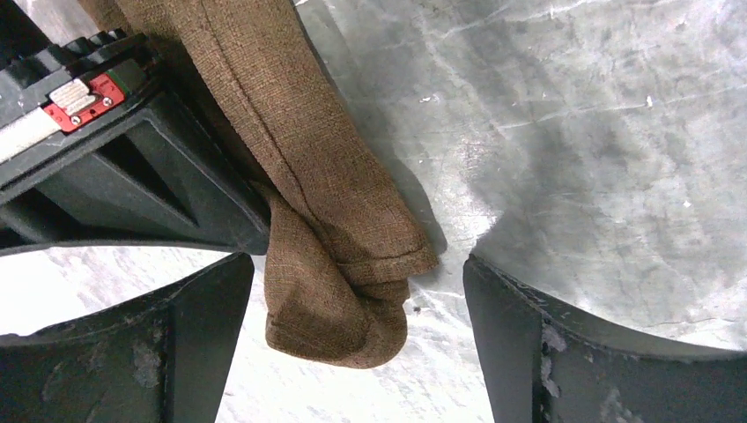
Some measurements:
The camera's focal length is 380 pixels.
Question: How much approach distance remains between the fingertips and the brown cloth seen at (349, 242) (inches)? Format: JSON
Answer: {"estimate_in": 0.3}

